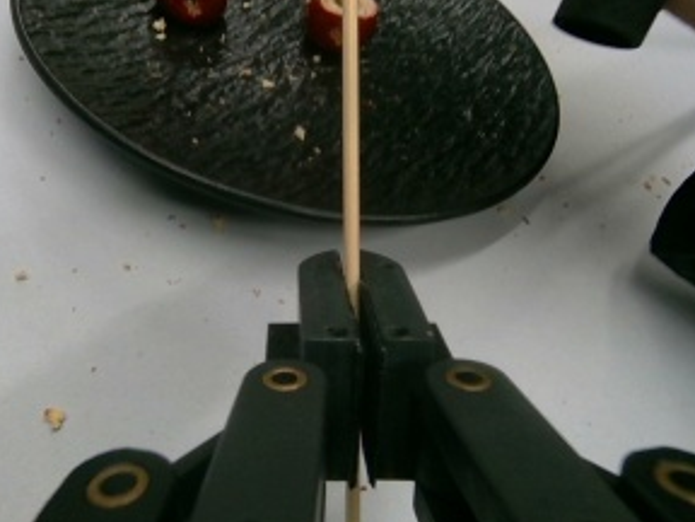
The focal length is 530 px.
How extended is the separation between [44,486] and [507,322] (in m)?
0.137

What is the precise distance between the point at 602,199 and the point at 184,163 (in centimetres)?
17.3

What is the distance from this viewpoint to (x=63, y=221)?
14.3cm

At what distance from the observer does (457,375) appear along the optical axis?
7.3 cm

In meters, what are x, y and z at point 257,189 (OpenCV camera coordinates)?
(-0.025, -0.020, 0.142)

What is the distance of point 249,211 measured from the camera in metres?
0.166

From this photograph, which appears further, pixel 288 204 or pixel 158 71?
pixel 158 71

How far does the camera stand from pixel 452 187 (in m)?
0.173

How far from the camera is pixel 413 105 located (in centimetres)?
21.0

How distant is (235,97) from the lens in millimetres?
180

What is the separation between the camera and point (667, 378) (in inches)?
7.06

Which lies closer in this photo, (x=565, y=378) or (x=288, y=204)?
(x=288, y=204)

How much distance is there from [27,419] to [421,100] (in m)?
0.175

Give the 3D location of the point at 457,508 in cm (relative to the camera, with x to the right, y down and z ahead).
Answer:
(1.4, 3.2, 6.9)

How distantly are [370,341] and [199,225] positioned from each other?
9.2 cm

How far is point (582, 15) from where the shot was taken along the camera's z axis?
14.6 cm

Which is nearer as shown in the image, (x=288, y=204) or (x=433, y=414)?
(x=433, y=414)

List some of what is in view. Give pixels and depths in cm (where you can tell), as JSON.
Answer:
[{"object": "plate", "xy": [409, 109], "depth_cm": 20.8}, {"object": "thin wooden skewer", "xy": [351, 158]}]
